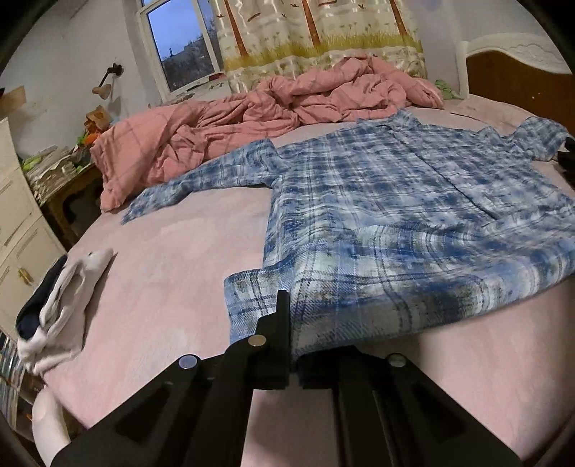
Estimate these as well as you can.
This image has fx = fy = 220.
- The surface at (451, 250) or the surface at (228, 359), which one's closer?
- the surface at (228, 359)
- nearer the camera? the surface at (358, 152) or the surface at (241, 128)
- the surface at (358, 152)
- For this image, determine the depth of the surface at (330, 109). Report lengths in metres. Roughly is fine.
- 0.67 m
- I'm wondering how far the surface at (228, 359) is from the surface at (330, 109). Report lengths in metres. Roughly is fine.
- 0.80 m
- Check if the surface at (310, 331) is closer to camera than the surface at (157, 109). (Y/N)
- Y
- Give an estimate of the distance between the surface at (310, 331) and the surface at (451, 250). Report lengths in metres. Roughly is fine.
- 0.13 m
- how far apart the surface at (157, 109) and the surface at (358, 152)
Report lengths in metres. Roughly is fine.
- 0.65 m
